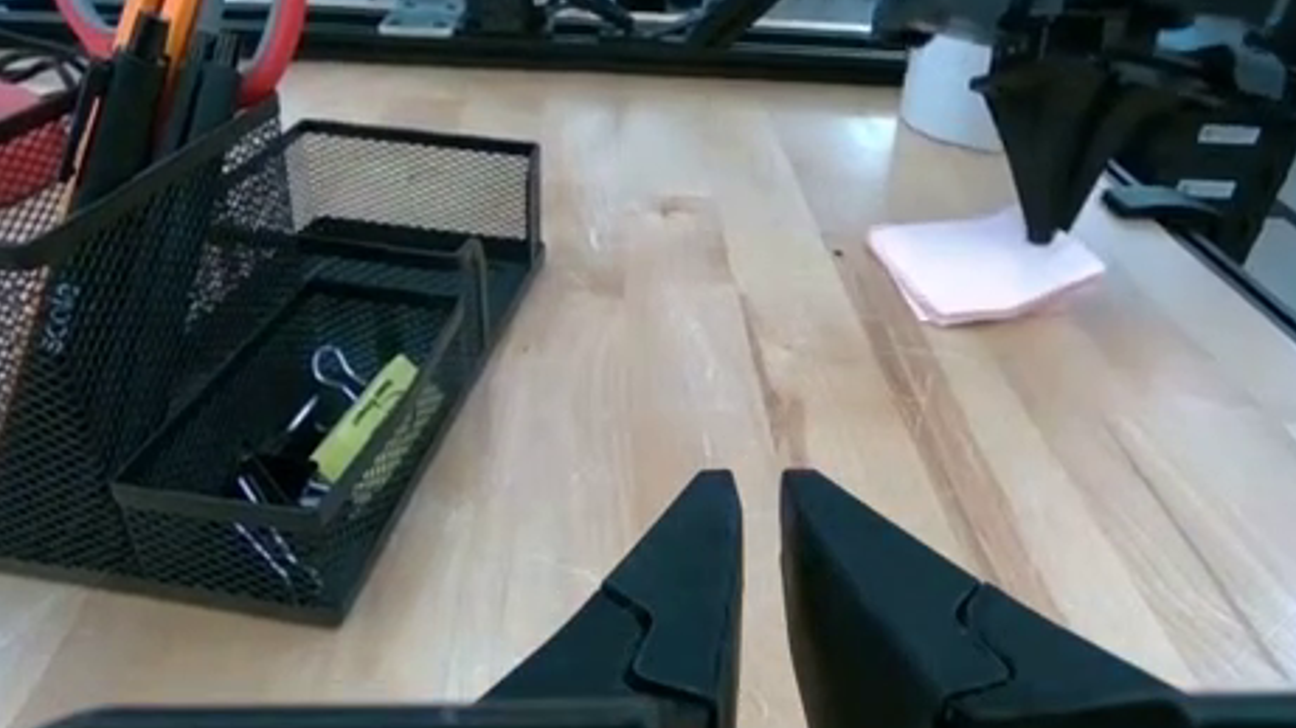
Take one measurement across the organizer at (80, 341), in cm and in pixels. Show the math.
True size ≈ 11.1 cm
Opposite edges: (111, 584), (183, 149)
Size in pixels = √((183 - 111)² + (584 - 149)²) = 441 px
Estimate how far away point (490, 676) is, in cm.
21.9
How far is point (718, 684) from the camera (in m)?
0.064
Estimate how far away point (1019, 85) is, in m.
0.384
